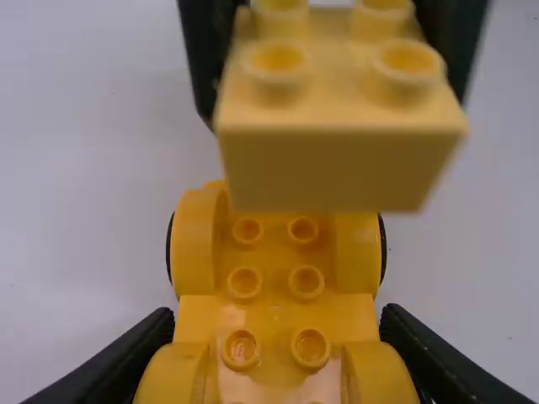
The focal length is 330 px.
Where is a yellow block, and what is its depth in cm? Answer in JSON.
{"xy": [339, 118], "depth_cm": 4.4}
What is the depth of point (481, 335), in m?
0.099
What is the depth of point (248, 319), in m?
0.080
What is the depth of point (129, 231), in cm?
12.1
